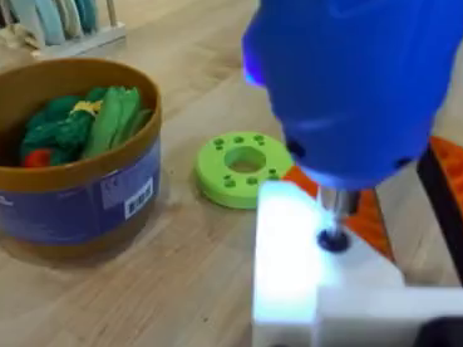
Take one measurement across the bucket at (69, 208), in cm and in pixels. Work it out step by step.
Physical size ~ 15.5 cm
Edge pixels: (53, 60), (53, 257)
Size in pixels = 257 - 60 = 197 px
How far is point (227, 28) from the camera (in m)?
0.683
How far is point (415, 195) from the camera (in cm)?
42.3
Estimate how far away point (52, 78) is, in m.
0.373
